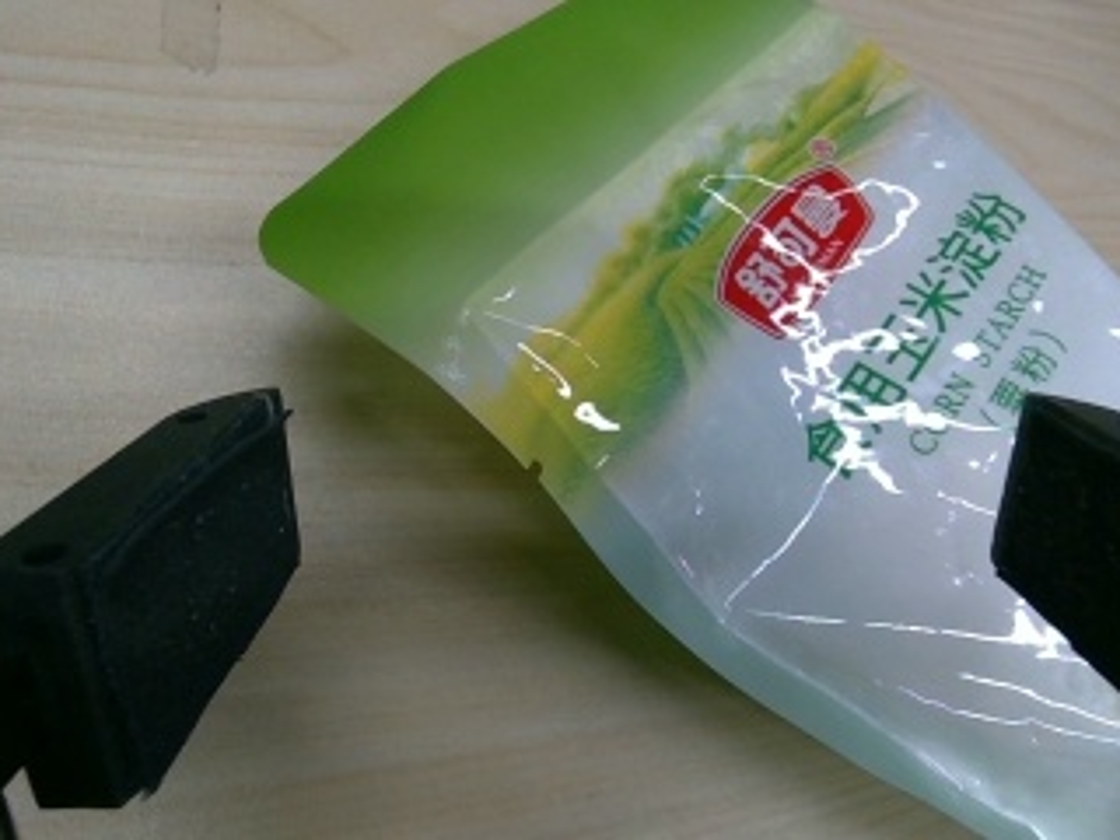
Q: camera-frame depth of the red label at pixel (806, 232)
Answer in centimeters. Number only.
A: 14.7
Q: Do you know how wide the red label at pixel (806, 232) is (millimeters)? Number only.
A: 19
